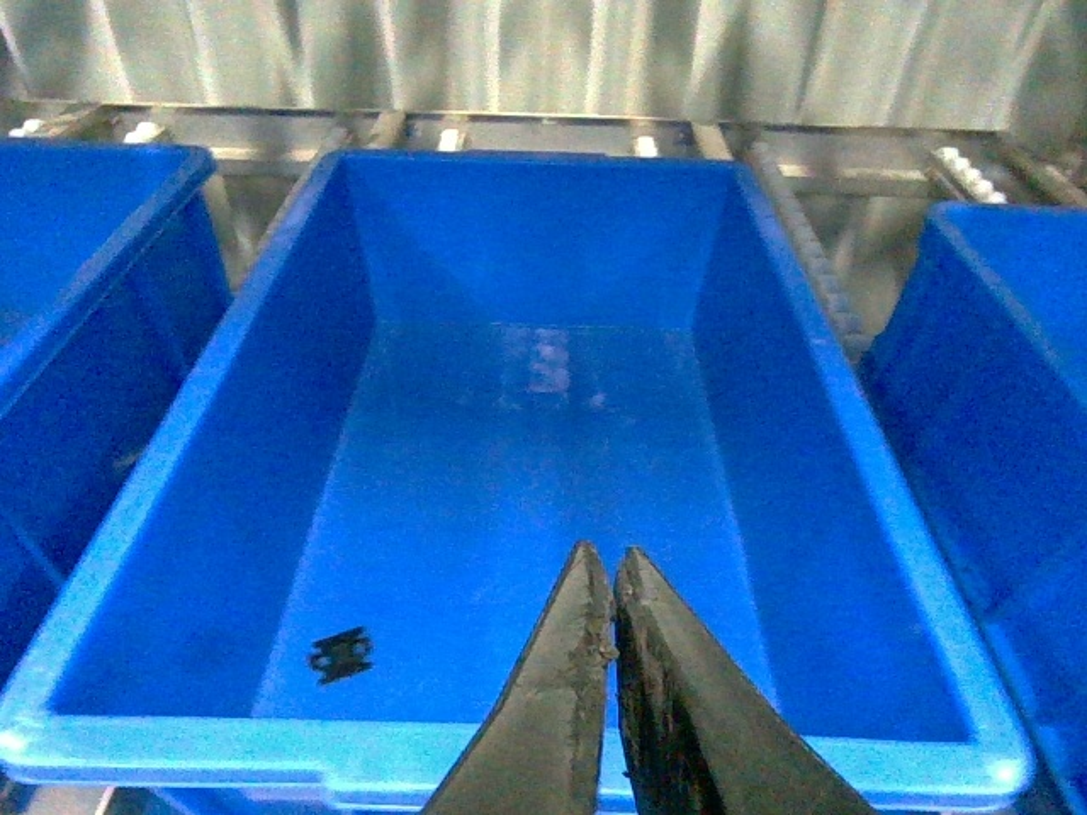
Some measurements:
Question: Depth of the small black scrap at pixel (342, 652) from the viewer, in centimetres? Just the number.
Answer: 40.7

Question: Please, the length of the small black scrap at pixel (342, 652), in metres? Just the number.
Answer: 0.038

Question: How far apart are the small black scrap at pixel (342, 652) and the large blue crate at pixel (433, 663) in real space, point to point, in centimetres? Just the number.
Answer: 5.6

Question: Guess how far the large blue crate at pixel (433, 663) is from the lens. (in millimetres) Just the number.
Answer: 406

